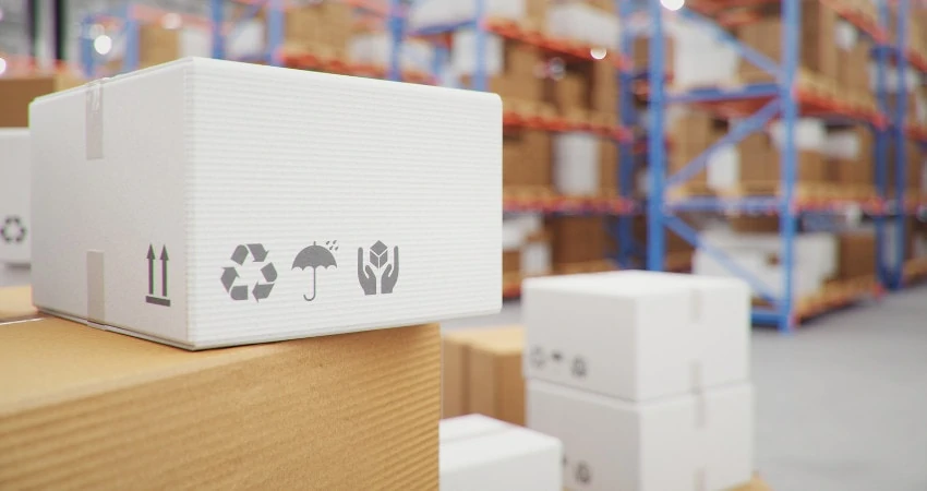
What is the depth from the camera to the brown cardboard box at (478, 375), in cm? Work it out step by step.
Edge pixels: (501, 325), (501, 420)
Actual span across the view ≈ 32.0 cm
Apparent span = 420 − 325 = 95 px
Focal length ≈ 780 px
Distance = focal length × actual span ÷ apparent span = 780 × 32.0 ÷ 95 = 262.7 cm
